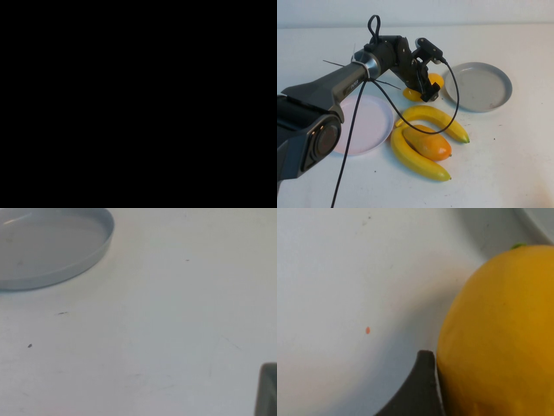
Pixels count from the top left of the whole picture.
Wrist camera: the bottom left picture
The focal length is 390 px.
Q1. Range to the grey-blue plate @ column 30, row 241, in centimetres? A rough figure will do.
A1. Depth: 46 centimetres.

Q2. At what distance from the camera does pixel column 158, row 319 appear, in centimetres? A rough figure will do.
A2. 35 centimetres or so.

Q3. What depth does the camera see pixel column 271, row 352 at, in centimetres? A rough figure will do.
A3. That's 32 centimetres.

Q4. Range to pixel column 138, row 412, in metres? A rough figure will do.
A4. Roughly 0.28 metres from the viewpoint.

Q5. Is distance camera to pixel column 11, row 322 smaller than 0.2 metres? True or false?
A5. false

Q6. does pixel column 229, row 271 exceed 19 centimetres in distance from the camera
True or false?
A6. true

